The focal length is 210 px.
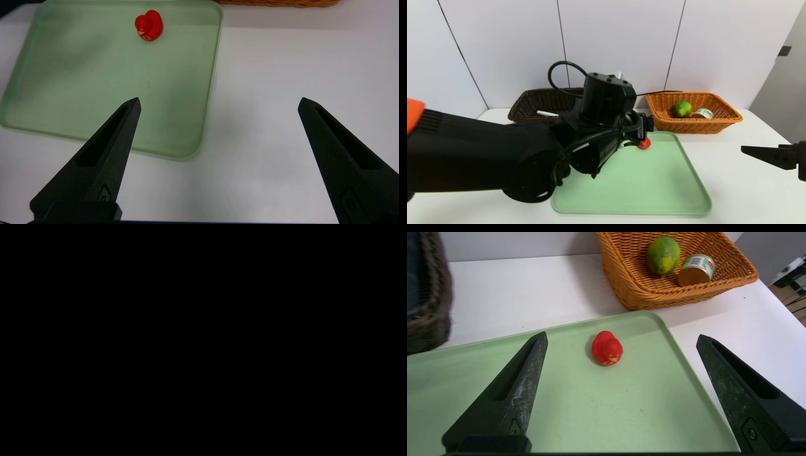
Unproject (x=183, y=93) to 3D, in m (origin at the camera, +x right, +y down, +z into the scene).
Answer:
(-0.025, -0.030, 0.326)

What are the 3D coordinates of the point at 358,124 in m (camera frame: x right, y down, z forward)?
(0.213, 0.016, 0.271)

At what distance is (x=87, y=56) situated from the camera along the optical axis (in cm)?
37.8

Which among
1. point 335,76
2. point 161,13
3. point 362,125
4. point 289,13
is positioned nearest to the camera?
point 362,125

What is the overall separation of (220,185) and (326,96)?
196mm

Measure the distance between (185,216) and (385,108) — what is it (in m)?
0.307

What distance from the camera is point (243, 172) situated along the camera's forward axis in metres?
0.282

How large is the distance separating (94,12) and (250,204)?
0.438m

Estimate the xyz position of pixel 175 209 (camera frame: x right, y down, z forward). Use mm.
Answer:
(-35, 137, 286)

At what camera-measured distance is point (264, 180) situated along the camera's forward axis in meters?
0.274

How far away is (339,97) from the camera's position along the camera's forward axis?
0.284 m

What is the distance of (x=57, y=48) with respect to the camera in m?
0.395

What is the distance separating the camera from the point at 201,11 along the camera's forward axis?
1.173 ft

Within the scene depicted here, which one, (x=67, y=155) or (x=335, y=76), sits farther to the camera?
(x=67, y=155)

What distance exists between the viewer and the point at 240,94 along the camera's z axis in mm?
311

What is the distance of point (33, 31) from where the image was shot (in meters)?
0.411

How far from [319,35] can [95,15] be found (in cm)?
40.1

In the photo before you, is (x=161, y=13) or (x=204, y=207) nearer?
(x=204, y=207)

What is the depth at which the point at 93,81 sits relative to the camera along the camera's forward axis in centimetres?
36.1

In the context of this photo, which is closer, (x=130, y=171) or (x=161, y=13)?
(x=130, y=171)

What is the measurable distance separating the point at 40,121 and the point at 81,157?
370 millimetres

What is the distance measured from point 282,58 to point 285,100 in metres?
0.068

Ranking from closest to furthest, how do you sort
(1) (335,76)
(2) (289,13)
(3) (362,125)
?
(3) (362,125), (1) (335,76), (2) (289,13)
